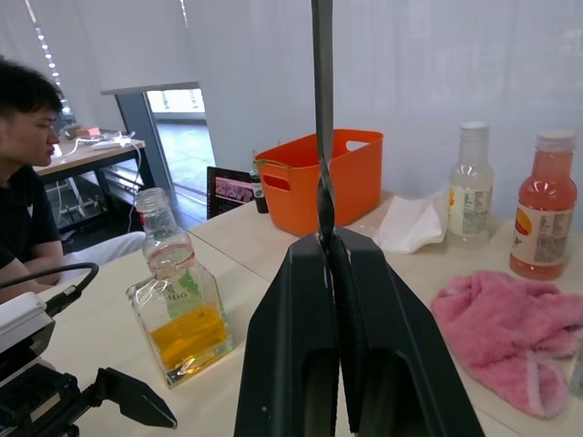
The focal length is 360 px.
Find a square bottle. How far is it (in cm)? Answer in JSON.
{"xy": [182, 314], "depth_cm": 38.6}
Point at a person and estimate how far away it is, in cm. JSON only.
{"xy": [27, 182], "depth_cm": 103.5}
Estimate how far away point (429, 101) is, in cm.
80.6
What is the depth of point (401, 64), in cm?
82.8
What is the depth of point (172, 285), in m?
0.382
